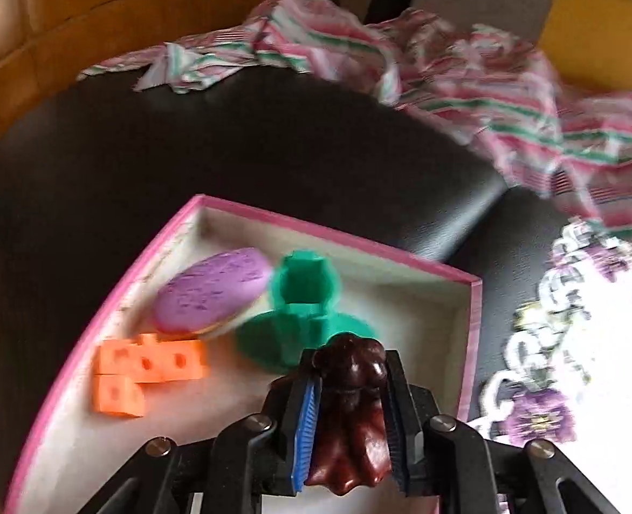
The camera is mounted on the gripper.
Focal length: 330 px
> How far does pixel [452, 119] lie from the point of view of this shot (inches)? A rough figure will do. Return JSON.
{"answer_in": 16}
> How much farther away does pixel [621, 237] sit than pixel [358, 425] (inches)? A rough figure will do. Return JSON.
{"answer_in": 9}
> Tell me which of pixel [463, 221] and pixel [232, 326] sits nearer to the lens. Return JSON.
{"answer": "pixel [232, 326]"}
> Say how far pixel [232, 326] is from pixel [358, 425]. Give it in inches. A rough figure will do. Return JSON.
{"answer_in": 4}
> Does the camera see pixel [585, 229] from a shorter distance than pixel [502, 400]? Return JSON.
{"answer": false}
